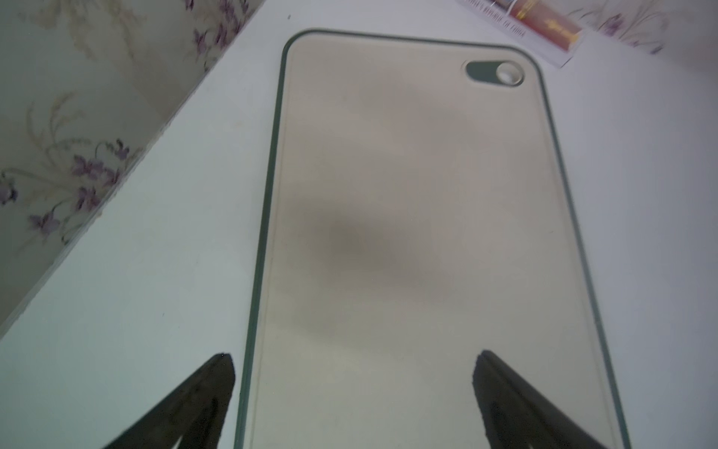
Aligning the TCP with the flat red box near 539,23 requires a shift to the right.
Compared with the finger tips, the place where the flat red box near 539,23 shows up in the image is higher.
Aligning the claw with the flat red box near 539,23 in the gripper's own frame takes 23.9 cm right and 15.6 cm up.
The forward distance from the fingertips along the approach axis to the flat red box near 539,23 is 33.7 cm.
